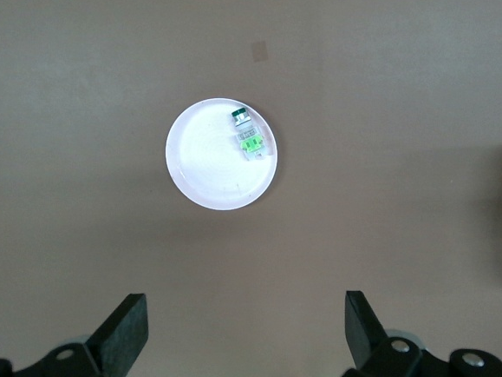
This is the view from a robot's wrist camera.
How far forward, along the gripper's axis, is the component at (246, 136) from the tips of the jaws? roughly 0.378 m
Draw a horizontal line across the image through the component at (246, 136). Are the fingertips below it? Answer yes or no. yes
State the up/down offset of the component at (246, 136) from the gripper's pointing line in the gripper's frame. up: 0.085 m
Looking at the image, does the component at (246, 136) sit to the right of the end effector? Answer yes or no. no
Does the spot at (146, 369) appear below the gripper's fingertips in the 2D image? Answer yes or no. yes
